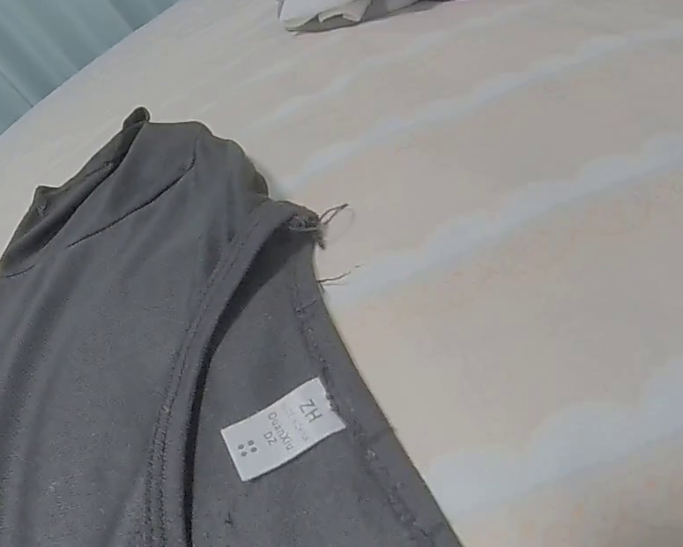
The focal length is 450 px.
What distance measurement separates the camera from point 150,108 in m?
0.41

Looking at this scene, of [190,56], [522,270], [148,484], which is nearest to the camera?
[148,484]

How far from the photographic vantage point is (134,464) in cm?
12.3

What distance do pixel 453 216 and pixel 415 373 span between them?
63 mm

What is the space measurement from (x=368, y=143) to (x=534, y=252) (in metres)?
0.10

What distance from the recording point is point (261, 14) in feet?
1.64

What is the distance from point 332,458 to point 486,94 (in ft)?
0.58

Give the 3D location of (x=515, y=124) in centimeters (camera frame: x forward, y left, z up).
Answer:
(19.4, -7.0, 6.0)

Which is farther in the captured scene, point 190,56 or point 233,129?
point 190,56

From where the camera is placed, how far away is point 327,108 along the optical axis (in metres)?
0.25

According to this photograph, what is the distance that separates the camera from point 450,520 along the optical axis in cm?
9.5

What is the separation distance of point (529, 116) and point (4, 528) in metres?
0.26

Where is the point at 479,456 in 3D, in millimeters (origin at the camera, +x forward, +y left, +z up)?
(105, -34, -40)

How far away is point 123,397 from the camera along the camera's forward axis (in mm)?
144

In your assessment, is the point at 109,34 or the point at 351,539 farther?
the point at 109,34

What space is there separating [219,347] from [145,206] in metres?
0.13

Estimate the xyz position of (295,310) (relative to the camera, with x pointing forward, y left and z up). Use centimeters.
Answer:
(15.2, 1.4, -1.2)

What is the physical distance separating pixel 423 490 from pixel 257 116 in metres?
0.24

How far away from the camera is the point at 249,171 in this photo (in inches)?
7.60

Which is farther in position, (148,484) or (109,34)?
(109,34)

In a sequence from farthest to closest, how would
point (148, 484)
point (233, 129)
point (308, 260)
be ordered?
1. point (233, 129)
2. point (308, 260)
3. point (148, 484)

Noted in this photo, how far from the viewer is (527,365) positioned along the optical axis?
0.391 feet

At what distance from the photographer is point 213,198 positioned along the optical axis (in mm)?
205
